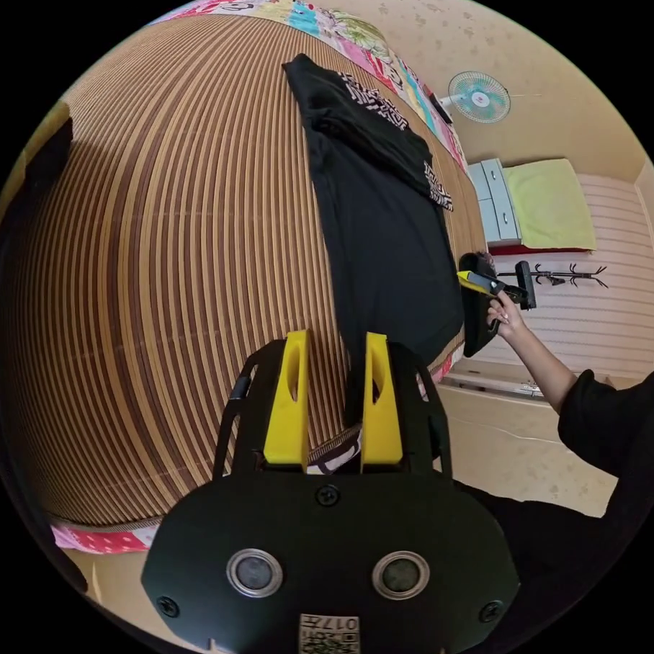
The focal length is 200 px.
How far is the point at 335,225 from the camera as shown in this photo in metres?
0.222

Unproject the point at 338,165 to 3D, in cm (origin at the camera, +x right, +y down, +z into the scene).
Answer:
(1.3, -22.0, 22.6)

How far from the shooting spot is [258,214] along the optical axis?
167 millimetres

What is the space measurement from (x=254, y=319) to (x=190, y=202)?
11.7 cm

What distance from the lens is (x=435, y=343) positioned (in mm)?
390

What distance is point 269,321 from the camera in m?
0.179

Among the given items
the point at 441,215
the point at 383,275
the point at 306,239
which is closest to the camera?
the point at 306,239

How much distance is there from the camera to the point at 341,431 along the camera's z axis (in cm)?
23.2

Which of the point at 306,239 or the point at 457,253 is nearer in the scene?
the point at 306,239

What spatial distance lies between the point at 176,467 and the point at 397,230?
0.414 meters

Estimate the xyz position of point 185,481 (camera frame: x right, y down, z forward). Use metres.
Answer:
(-0.128, 0.132, 0.119)

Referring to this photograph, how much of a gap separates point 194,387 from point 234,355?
1.68 inches

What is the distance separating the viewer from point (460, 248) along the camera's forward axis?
581 mm

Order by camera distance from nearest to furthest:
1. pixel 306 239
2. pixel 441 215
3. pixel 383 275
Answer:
pixel 306 239
pixel 383 275
pixel 441 215

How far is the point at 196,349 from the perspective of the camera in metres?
0.139

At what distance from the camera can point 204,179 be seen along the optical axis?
130 millimetres

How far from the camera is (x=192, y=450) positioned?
0.421 feet

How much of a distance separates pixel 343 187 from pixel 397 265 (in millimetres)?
140

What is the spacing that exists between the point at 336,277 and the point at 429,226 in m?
0.313

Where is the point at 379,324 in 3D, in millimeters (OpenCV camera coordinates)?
(71, -4, 269)

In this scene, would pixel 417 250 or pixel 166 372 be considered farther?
pixel 417 250

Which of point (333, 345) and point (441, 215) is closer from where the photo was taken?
point (333, 345)

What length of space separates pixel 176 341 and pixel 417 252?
380 mm
